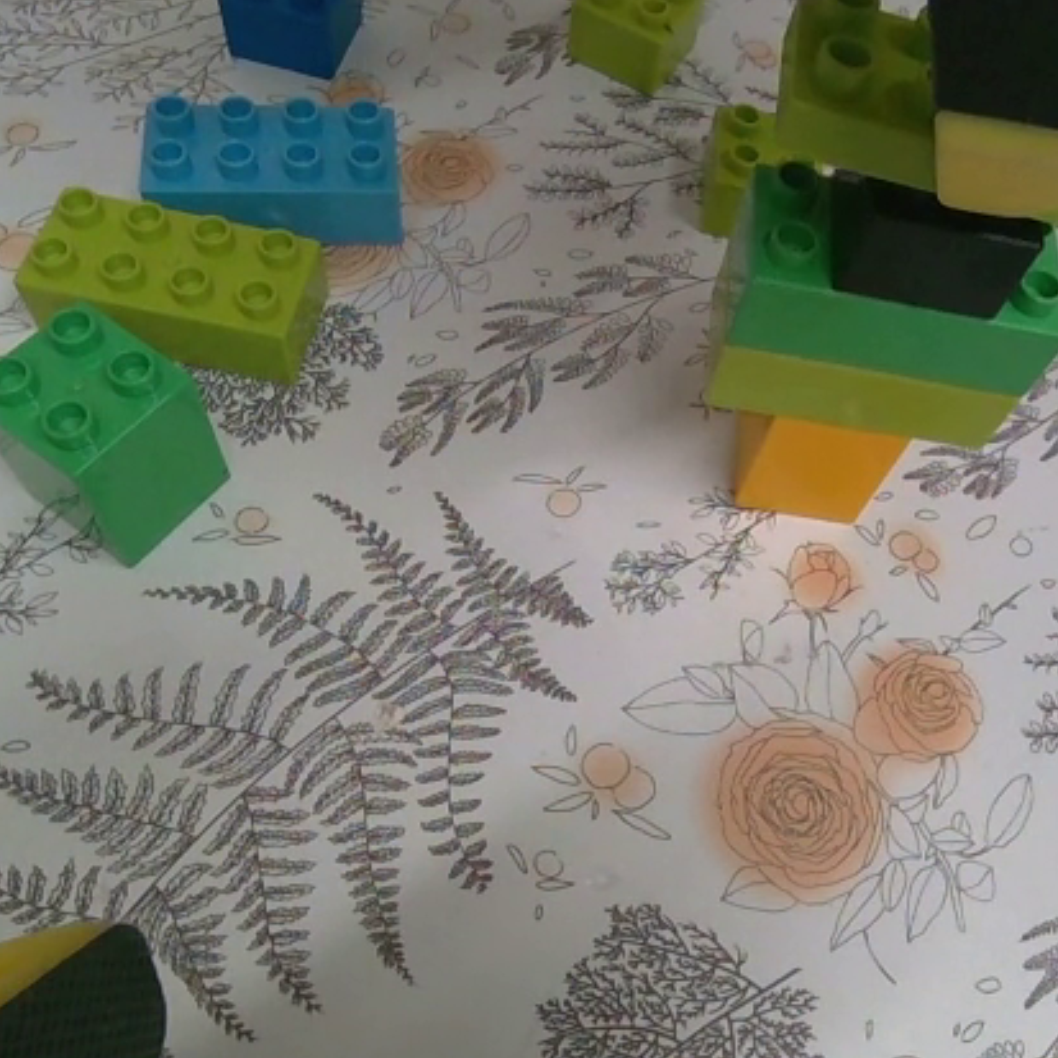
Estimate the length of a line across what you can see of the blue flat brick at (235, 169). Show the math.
True size ~ 6.4 cm
Edge pixels: (139, 168), (398, 173)
Size in pixels = sqrt((398 - 139)**2 + (173 - 168)**2) = 259 px
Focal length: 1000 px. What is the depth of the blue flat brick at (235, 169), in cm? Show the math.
Depth = focal length * true size / size in pixels = 1000 * 6.4 / 259 = 24.7 cm
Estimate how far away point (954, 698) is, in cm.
23.8
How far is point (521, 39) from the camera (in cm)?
31.7
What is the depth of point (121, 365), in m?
0.20
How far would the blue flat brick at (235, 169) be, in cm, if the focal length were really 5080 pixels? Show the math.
Depth = focal length * true size / size in pixels = 5080 * 6.4 / 259 = 125.5 cm
